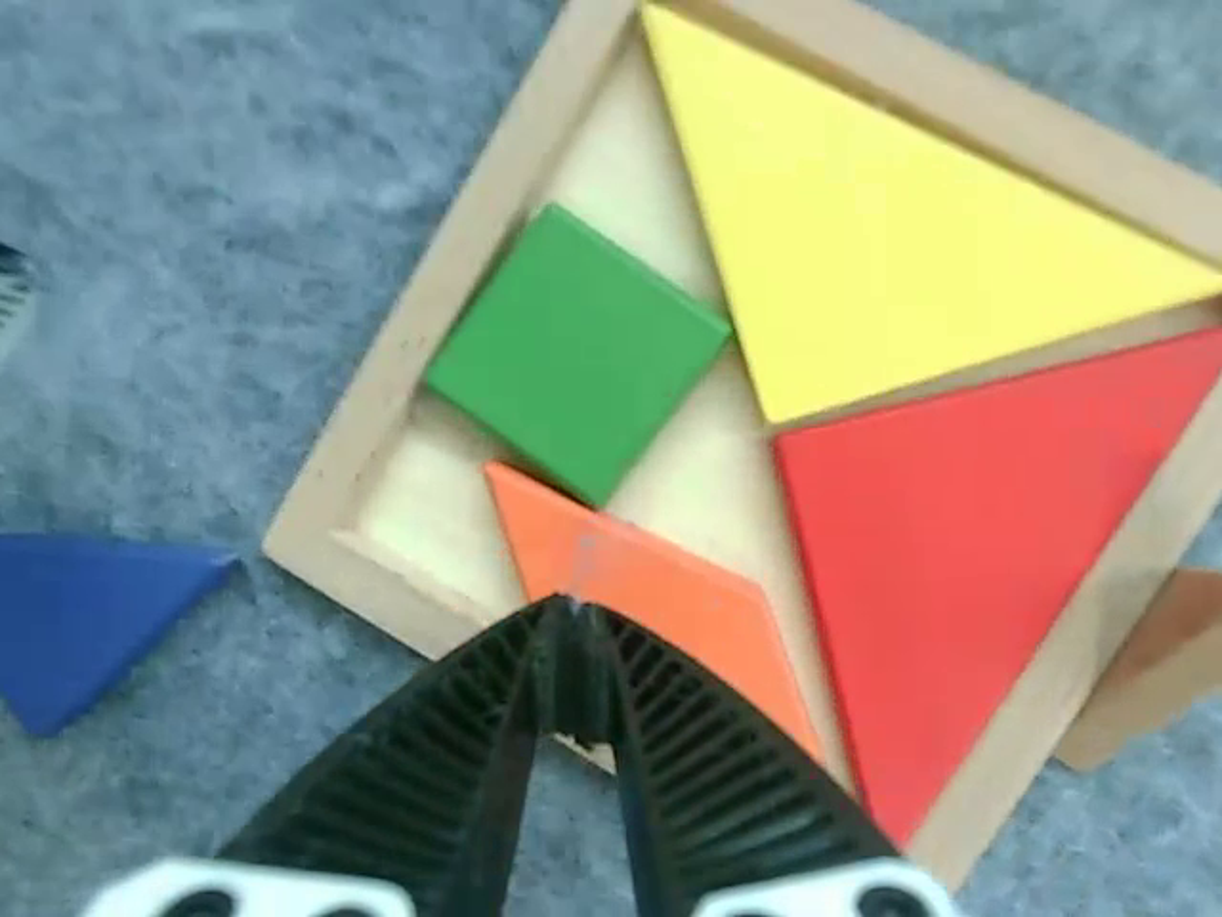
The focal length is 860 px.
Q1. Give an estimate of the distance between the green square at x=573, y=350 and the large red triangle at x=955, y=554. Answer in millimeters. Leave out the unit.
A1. 64

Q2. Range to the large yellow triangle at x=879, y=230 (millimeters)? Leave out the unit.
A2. 127

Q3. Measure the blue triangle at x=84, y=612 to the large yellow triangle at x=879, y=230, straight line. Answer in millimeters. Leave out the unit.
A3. 142

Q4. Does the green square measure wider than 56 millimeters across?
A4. No.

